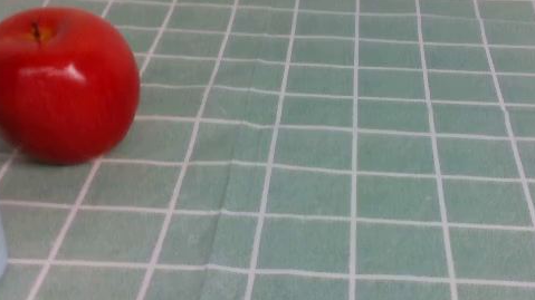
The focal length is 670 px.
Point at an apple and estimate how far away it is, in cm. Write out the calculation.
Pixel: (60, 66)
Opposite edges: (62, 8), (62, 163)
Apparent size = 163 - 8 = 155 px
Actual size ≈ 8.2 cm
Distance from the camera = focal length × actual size / apparent size = 670 × 8.2 / 155 = 35.4 cm
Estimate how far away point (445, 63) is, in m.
0.481
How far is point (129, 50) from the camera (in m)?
0.372
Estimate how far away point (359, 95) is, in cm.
44.4
